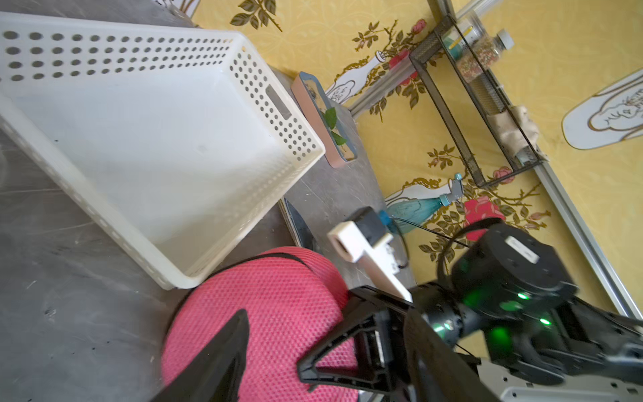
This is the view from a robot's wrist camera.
1. Please say if the white basket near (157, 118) is on the left or right of the tool. Answer in a sentence.
To bring the tool in line with the white basket, nudge it left.
2. Estimate how much forward motion is left before the fingertips come level with the white basket. Answer in a sentence.
Along where the gripper points, the separation between its tips and the white basket is 265 mm.
3. For pointing straight at the white basket, is the needed shift up or down in the camera frame? Answer in a sentence.
To point straight at the white basket, the robot's hand shifts in its camera picture up.
